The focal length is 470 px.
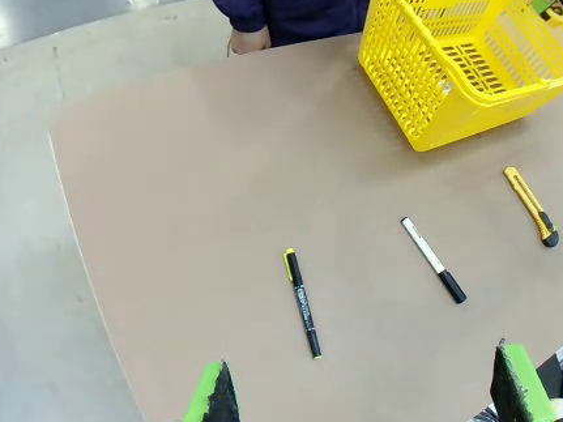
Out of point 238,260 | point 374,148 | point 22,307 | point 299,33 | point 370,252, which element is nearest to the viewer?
point 238,260

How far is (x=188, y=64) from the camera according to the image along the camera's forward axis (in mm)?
1757

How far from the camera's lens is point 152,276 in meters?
0.529

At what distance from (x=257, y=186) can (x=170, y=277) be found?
0.160m

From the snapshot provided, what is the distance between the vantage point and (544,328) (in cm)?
59.6

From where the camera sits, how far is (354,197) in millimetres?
620

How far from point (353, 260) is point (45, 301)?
111.7 cm

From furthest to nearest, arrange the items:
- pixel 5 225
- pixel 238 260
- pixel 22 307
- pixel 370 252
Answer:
pixel 5 225
pixel 22 307
pixel 370 252
pixel 238 260

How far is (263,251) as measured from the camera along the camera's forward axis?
1.860 feet

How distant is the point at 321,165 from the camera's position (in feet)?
2.067

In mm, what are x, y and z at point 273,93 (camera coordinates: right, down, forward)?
(-13, -167, 661)

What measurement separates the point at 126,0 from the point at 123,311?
175.5 centimetres

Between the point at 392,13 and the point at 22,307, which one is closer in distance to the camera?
the point at 392,13

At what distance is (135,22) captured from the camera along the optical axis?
1.793 meters

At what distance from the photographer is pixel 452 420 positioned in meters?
0.521

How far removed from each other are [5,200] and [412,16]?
4.636 ft

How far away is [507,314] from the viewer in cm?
59.6

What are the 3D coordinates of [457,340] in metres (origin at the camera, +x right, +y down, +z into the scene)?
(0.226, 0.168, 0.567)

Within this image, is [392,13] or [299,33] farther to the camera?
[299,33]

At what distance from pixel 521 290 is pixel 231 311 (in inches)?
16.20

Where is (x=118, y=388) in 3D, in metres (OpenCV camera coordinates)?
(-0.487, 0.511, 1.262)

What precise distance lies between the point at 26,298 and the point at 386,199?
1185 millimetres

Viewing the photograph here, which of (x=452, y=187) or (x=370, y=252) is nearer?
(x=370, y=252)
